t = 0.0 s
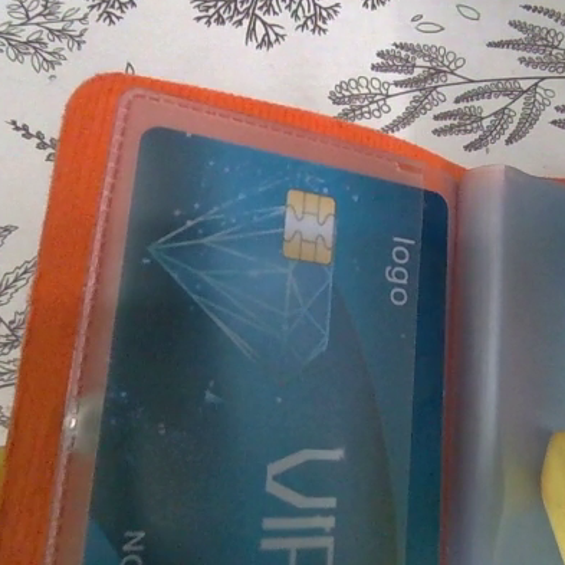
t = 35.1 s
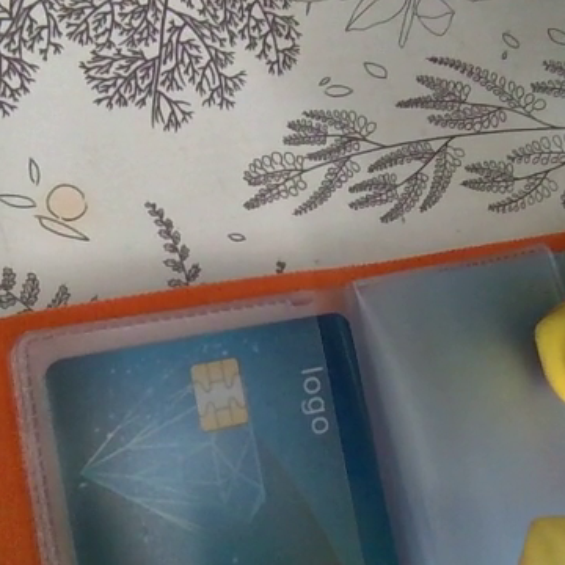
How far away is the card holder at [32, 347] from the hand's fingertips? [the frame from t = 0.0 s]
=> 4.6 centimetres
